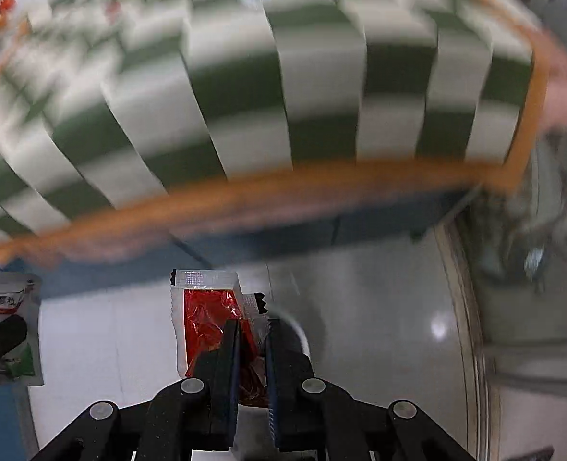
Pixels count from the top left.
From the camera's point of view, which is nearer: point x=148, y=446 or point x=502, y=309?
Point x=148, y=446.
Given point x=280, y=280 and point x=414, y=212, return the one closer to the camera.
Point x=414, y=212.
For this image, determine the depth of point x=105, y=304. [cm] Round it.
~94 centimetres.
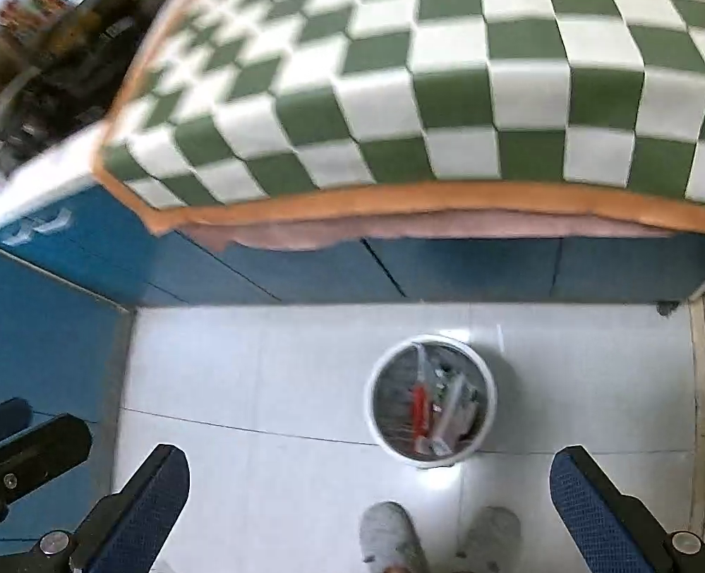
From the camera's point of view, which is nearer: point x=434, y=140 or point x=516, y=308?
Point x=434, y=140.
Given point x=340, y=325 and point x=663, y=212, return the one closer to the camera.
Point x=663, y=212.
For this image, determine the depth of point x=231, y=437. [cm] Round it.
~118 centimetres.
